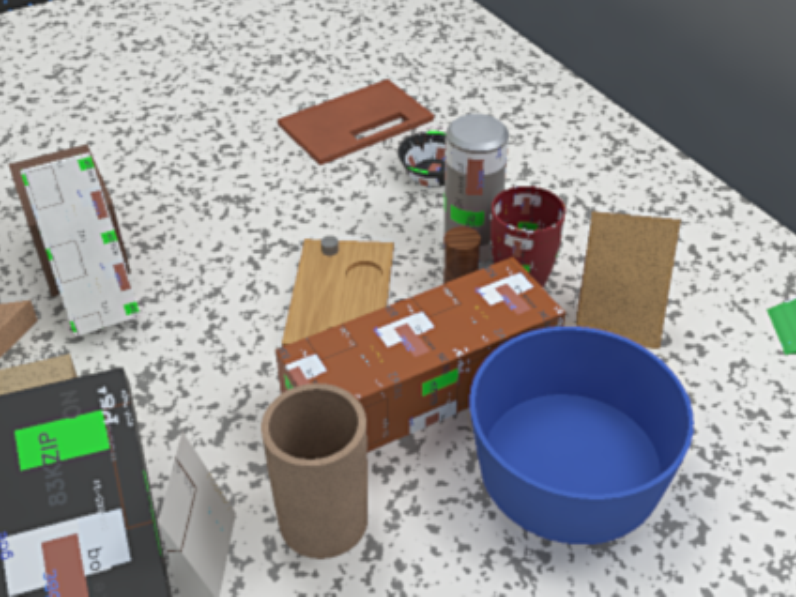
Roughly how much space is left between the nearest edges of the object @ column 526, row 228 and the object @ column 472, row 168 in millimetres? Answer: 6 millimetres
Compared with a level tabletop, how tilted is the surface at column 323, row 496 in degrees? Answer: 89°
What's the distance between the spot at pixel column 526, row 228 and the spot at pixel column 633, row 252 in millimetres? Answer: 117 millimetres
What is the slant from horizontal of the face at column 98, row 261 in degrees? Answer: 57°
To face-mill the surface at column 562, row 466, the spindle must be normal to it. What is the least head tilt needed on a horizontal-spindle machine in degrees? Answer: 90°
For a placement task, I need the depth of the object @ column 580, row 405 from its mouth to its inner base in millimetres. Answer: 64 millimetres
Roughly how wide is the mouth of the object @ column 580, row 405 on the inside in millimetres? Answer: 149 millimetres
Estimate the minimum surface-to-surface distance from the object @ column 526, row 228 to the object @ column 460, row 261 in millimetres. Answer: 10 millimetres
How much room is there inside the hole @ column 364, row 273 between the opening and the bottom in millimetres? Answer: 6 millimetres
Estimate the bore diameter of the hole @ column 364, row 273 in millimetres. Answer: 34 millimetres
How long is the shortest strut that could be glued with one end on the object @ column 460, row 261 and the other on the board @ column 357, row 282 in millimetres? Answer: 48 millimetres
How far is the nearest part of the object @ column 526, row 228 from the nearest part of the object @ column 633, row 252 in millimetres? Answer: 27 millimetres
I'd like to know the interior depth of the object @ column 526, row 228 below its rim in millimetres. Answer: 84 millimetres
